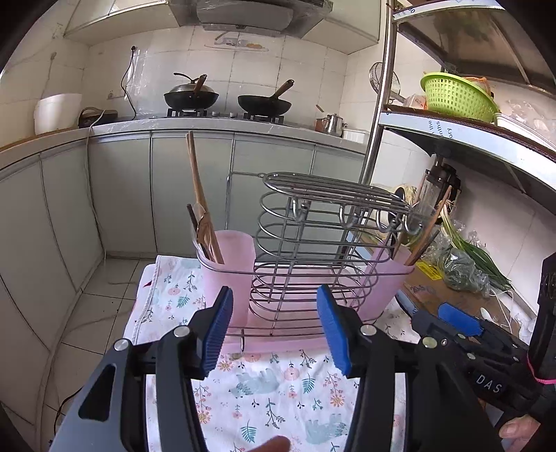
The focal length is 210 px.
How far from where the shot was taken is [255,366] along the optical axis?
0.860 feet

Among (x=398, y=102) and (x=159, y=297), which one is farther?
(x=398, y=102)

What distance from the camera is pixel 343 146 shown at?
39.95 inches

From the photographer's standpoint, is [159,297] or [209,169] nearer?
[159,297]

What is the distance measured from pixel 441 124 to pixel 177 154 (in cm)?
99.6

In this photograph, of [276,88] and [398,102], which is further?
[276,88]

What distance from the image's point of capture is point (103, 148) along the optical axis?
2.386 ft

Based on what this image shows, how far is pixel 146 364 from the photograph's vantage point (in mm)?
63

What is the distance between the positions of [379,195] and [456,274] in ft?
1.372

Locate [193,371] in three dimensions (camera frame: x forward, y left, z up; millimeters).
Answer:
(65, 31, -51)

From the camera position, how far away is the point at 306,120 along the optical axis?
1.424 metres

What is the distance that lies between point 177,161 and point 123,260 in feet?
2.306

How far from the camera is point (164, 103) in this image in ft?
3.734

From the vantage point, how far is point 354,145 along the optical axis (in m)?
1.025

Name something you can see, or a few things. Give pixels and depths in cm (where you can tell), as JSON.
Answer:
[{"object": "wire rack", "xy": [312, 243]}, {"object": "floral cloth", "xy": [271, 400], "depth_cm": 21.9}]

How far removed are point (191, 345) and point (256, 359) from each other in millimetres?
238

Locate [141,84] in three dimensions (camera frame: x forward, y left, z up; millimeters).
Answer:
(1002, 956, 1087)

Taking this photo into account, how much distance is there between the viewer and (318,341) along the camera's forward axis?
10.99 inches
